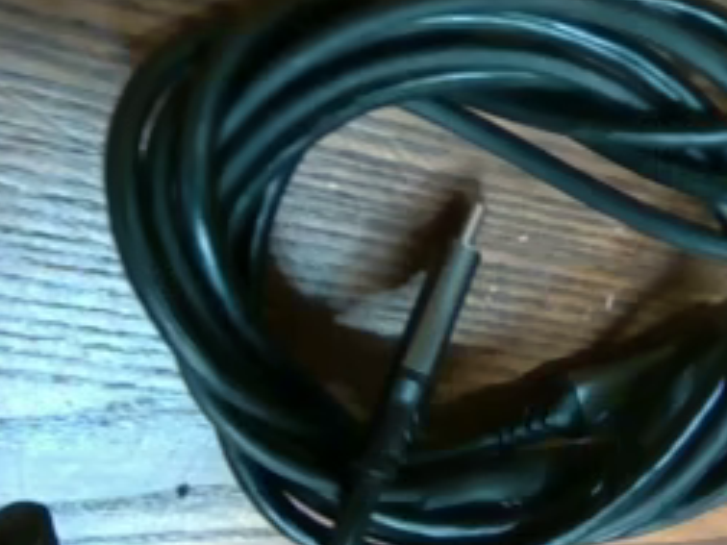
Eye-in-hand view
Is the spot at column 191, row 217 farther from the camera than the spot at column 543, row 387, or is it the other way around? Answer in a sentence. Depth comparison of the spot at column 191, row 217 and the spot at column 543, row 387: the farther is the spot at column 543, row 387.
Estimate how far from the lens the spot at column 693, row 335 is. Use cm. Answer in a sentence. The distance from the camera to the spot at column 693, row 335 is 16.3 centimeters.
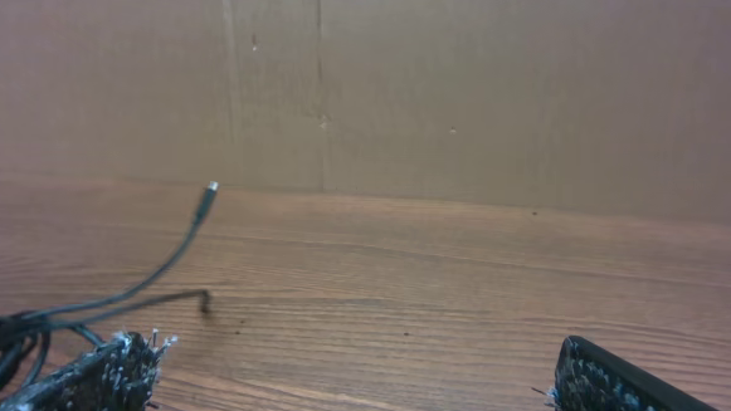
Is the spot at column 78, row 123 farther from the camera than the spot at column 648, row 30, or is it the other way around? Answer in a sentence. Depth comparison of the spot at column 78, row 123 and the spot at column 648, row 30: the farther is the spot at column 78, row 123.
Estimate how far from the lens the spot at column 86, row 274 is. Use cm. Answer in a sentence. The distance from the camera to the spot at column 86, row 274 is 44.7 centimeters.
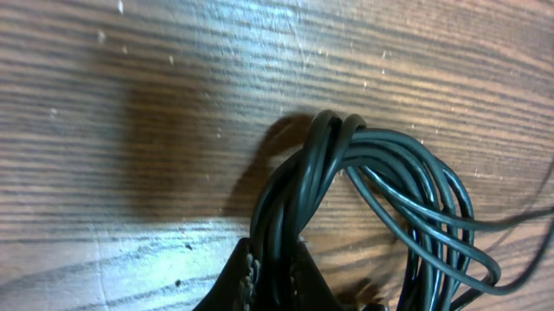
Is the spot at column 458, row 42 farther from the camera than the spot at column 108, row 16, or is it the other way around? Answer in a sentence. Depth comparison of the spot at column 458, row 42 and the spot at column 108, row 16: the farther is the spot at column 458, row 42.
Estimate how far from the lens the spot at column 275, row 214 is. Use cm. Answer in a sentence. The distance from the camera to the spot at column 275, row 214 is 9.1 centimeters.
